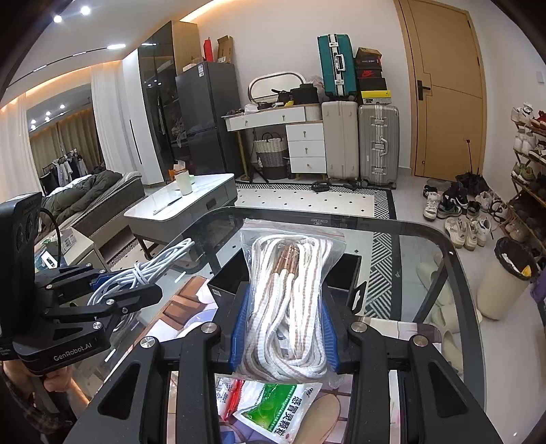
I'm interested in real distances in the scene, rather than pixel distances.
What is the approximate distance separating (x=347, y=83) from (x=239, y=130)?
1147 mm

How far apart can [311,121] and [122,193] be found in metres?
1.745

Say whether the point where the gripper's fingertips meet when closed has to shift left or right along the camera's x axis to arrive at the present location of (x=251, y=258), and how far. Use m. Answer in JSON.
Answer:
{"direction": "left", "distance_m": 0.021}

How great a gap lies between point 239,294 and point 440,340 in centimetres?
28.2

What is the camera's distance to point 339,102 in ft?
4.549

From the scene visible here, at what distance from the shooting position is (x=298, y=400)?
0.552 feet

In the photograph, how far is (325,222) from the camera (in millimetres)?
507

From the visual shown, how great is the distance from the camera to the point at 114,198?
1.317 metres

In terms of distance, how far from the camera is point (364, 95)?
1.346 metres

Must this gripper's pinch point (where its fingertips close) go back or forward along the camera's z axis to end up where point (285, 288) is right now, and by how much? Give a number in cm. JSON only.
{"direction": "back", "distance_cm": 2.4}

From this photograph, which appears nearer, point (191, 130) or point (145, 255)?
point (145, 255)

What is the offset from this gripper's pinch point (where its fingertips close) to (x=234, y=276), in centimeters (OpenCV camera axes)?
(-7.2, 2.2, 17.0)

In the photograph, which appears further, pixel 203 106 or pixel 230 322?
pixel 203 106

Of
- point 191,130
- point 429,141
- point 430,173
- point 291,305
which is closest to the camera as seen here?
point 291,305

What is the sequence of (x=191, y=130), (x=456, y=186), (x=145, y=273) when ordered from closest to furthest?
1. (x=145, y=273)
2. (x=456, y=186)
3. (x=191, y=130)

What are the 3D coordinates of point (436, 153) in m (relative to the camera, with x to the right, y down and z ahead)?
(1.587, -0.858, 1.614)

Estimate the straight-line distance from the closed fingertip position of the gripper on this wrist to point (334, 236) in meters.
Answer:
0.052

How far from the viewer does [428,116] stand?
56.93 inches

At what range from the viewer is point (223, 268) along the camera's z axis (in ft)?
0.917

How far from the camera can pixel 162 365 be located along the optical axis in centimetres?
6.0

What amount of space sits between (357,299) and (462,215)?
1534 millimetres

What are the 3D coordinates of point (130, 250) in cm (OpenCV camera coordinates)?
(-123.3, 10.8, 136.9)

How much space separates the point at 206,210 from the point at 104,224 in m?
1.088

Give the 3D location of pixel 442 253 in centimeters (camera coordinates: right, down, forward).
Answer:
(35.7, 3.7, 36.8)

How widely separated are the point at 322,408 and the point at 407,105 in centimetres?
230.6

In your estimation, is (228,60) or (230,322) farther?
(228,60)

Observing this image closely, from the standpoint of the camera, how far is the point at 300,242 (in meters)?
0.131
